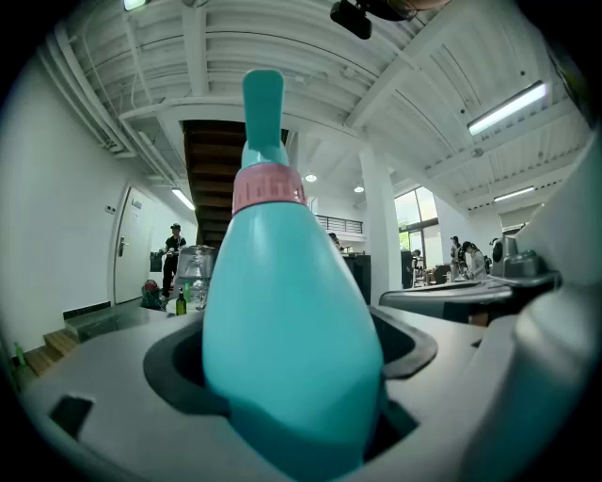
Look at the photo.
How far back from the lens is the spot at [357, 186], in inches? 277.6 inches
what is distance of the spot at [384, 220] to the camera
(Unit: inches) 50.8 inches
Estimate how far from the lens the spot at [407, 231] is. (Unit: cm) 607.2 centimetres
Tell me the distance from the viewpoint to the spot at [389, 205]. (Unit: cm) 133.5 centimetres
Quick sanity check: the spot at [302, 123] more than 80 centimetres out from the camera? yep
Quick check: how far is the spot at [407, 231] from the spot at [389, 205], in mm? 6436 millimetres
